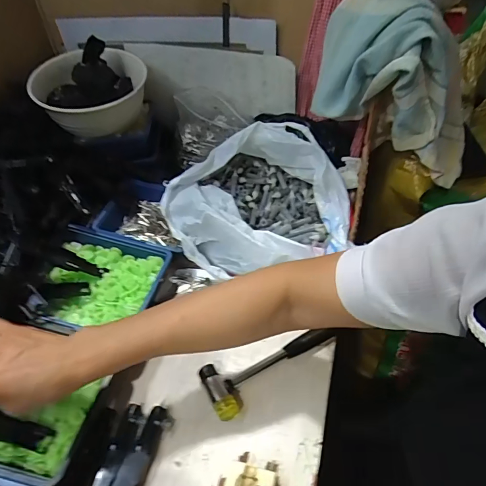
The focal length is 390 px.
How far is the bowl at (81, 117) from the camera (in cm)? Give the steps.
Edge pixels: (26, 88), (144, 88)
Real size ~ 18.3 cm
Apparent size = 144 - 26 = 118 px
Depth = focal length * real size / apparent size = 390 * 18.3 / 118 = 60.5 cm
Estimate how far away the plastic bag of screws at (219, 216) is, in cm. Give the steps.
Edge pixels: (165, 220), (341, 176)
Real size ~ 25.9 cm
Apparent size = sqrt((341 - 165)**2 + (220 - 176)**2) = 181 px
Depth = focal length * real size / apparent size = 390 * 25.9 / 181 = 55.8 cm
